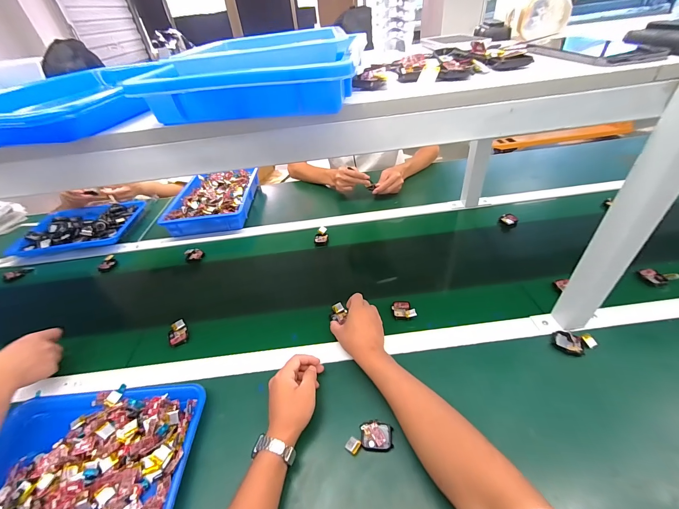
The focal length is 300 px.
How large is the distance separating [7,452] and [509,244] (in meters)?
1.092

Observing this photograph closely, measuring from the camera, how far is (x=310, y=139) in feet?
1.083

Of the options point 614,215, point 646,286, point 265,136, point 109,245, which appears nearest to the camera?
point 265,136

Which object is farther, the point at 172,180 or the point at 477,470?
the point at 172,180

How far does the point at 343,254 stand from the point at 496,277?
0.606 metres

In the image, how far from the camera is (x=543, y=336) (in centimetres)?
53.0

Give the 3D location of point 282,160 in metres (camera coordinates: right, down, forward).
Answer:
(-0.065, -0.107, 0.341)

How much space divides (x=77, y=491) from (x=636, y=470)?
72.2cm

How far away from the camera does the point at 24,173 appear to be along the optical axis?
35.3 cm

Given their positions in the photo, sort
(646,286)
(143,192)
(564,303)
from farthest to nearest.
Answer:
(143,192)
(646,286)
(564,303)

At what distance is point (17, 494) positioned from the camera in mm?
398

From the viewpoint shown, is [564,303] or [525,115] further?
[564,303]

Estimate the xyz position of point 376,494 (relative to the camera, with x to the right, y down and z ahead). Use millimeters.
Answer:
(48, 314, 392)

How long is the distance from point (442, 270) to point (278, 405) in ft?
2.973

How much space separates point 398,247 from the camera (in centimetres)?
123.8

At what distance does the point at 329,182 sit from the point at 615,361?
82.0cm

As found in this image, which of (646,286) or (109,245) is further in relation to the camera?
(109,245)

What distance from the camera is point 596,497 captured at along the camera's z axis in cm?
36.9

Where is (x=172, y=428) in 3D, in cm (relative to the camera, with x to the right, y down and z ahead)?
(-25.3, 26.3, 45.3)

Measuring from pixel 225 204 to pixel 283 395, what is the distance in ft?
2.072

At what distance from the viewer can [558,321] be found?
0.540 m

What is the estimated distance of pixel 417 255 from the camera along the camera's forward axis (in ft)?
3.980

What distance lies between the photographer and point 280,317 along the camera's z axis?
0.726 meters
